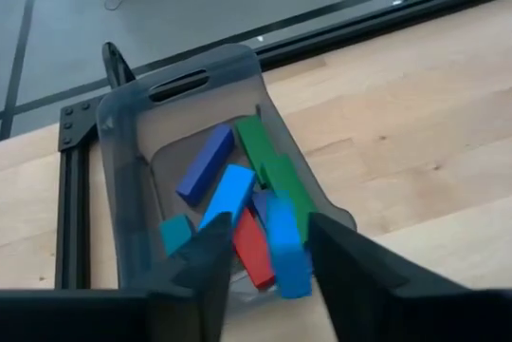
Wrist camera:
Of the red bar located at (251,249) or the teal block located at (173,233), which would a left-moving sweep hit last? Answer: The teal block.
From the camera's angle, does the red bar located at (251,249) head right if it's pushed away from the teal block located at (173,233)? Answer: Yes.
